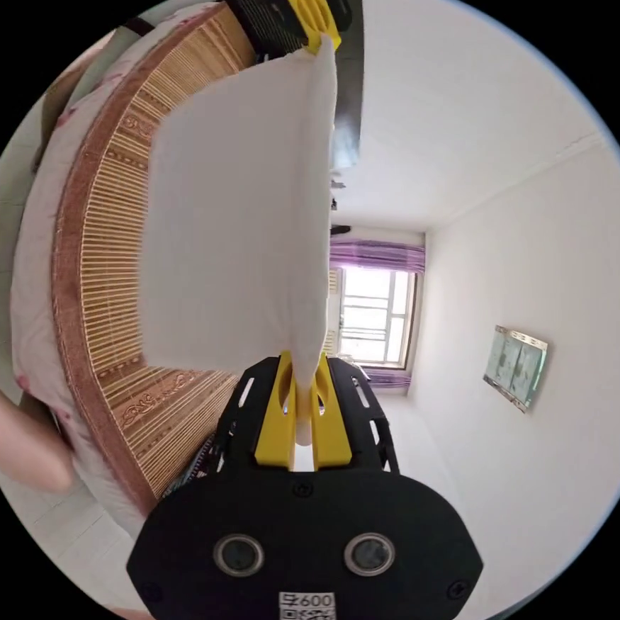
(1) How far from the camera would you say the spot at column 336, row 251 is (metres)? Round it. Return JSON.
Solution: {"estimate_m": 4.1}
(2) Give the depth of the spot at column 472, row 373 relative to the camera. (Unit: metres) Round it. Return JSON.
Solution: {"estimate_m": 2.1}
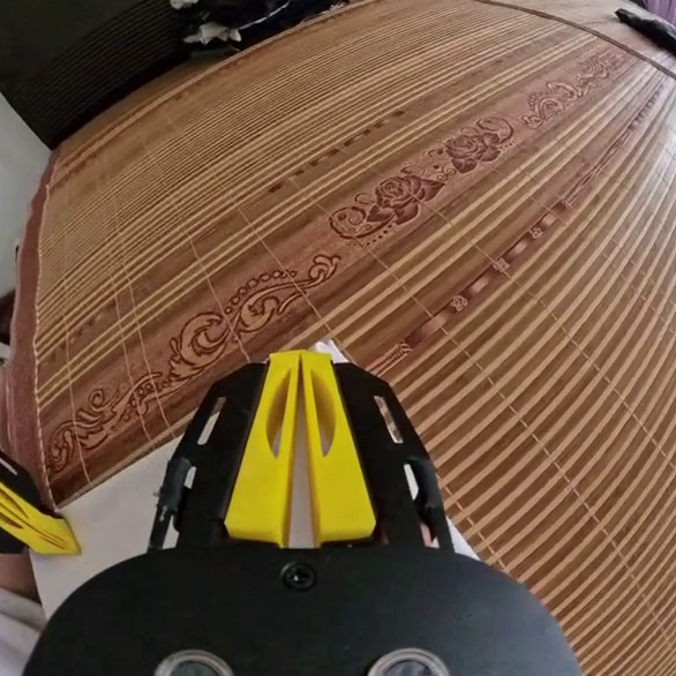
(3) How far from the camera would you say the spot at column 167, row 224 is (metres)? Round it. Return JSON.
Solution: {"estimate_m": 0.3}
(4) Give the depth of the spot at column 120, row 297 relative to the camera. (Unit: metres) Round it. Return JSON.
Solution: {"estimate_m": 0.3}
